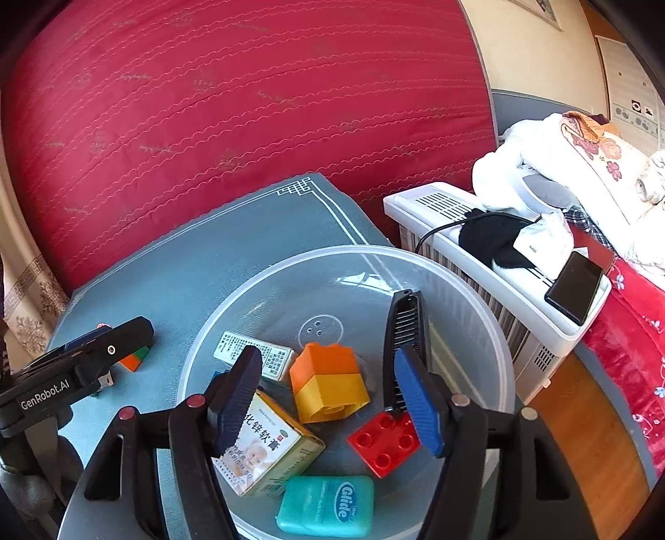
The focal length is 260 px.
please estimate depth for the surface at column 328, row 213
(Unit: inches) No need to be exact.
It's about 14 in away.

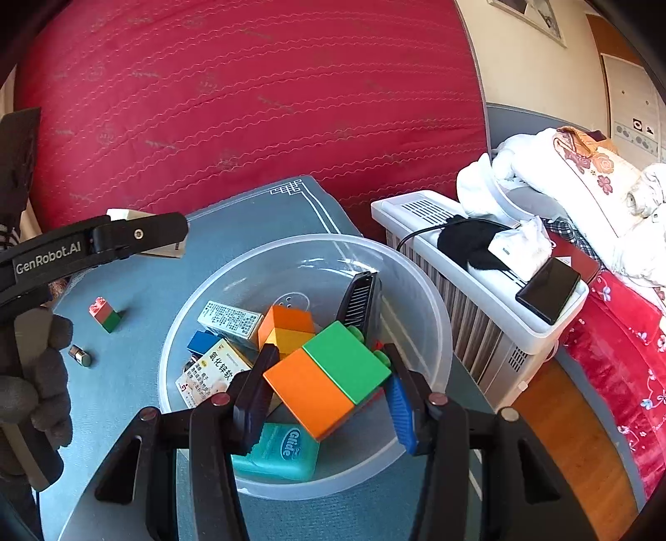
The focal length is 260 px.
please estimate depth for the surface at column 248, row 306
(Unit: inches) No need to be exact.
It's about 10 in away.

